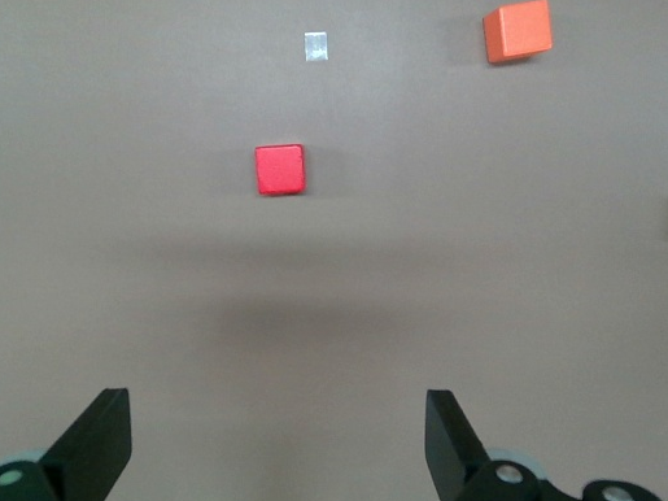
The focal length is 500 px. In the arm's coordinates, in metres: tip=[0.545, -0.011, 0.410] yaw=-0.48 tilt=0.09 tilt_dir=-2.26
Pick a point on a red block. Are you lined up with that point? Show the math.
Red block: at (279, 164)
Going straight down, the gripper lands at: (308, 203)
Gap right in the picture ≈ -0.029 m
Gap up in the picture ≈ 0.049 m
Picture right, in the arm's axes = (cos(yaw), sin(yaw)) = (cos(-0.48), sin(-0.48)) = (0.887, -0.462)
Picture up, in the arm's axes = (-sin(yaw), cos(yaw)) = (0.462, 0.887)
Move = gap right × picture right + gap up × picture up = -0.029 × (0.887, -0.462) + 0.049 × (0.462, 0.887) = (-0.003, 0.057) m
New position = tip + move = (0.545, -0.011) + (-0.003, 0.057) = (0.542, 0.046) m
Length of the move = √((-0.003)² + 0.057²) = 0.057 m
Lined up (within 0.02 m)? 0.057 ≥ 0.02, so no
